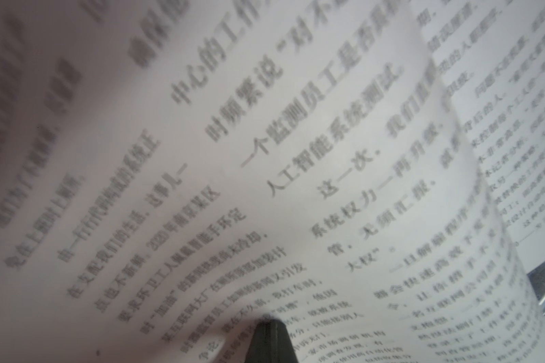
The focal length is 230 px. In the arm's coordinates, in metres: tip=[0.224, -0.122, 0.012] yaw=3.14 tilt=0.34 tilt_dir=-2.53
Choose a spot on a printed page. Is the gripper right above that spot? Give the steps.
Printed page: pixel (212, 167)
Going straight down, the gripper lands at: (269, 327)
Gap right in the picture ≈ -0.019 m
Gap up in the picture ≈ 0.067 m
Picture right, in the arm's axes = (cos(yaw), sin(yaw)) = (cos(3.14), sin(3.14)) = (-1.000, 0.002)
Picture up, in the arm's axes = (-sin(yaw), cos(yaw)) = (-0.002, -1.000)
Move = gap right × picture right + gap up × picture up = -0.019 × (-1.000, 0.002) + 0.067 × (-0.002, -1.000) = (0.019, -0.067) m
Goal = tip + move = (0.224, -0.122) + (0.019, -0.067) = (0.243, -0.189) m
Length of the move = √(0.019² + (-0.067)²) = 0.070 m
Lined up (within 0.02 m)? 0.070 ≥ 0.02, so no
